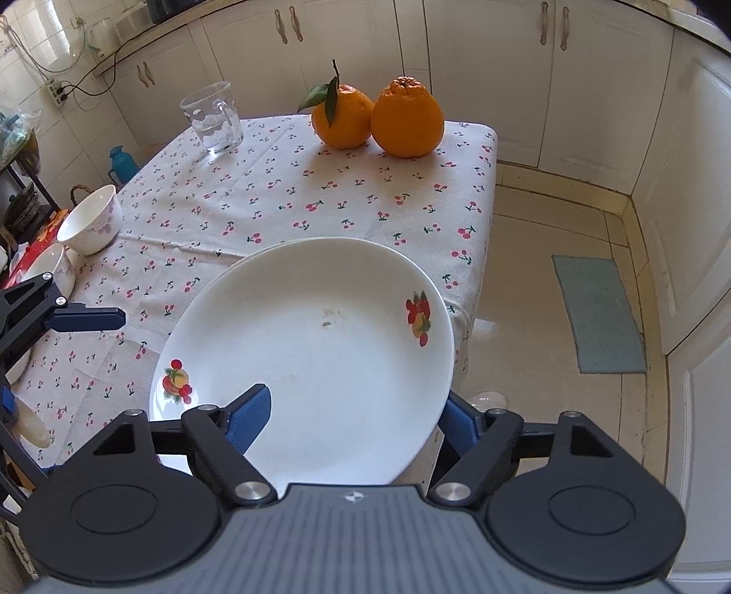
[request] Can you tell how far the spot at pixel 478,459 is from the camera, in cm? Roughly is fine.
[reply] Approximately 7 cm
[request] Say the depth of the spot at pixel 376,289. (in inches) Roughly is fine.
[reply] Approximately 8 in
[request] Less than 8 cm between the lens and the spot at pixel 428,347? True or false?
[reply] False
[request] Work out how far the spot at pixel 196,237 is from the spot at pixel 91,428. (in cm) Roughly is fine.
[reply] Approximately 22 cm
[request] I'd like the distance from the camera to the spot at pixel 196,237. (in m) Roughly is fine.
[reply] Approximately 0.33 m
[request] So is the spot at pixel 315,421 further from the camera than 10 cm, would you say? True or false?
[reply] True
